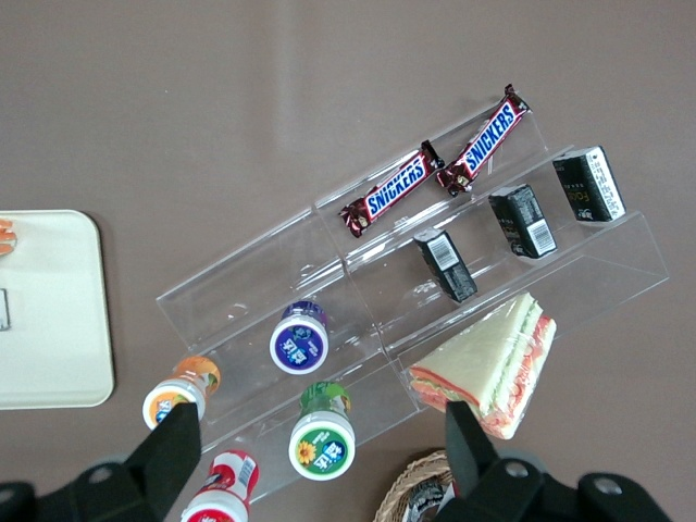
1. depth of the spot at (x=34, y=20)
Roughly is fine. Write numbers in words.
Fifty-one centimetres
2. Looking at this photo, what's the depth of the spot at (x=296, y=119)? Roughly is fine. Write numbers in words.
Fifty-three centimetres
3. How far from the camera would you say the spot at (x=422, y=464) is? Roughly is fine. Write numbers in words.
Fifty-eight centimetres
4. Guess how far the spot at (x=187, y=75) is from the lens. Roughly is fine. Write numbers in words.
Fifty-two centimetres
